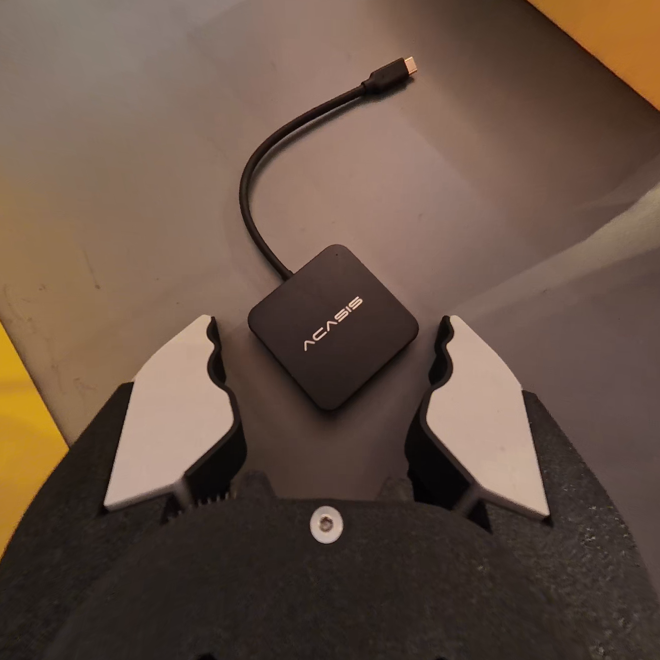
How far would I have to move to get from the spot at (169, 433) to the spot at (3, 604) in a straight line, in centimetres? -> 3.3
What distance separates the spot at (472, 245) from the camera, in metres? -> 0.148
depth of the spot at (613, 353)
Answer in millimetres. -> 137
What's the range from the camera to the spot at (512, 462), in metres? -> 0.064
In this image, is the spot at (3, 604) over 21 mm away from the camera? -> Yes
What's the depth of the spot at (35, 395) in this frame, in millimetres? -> 128
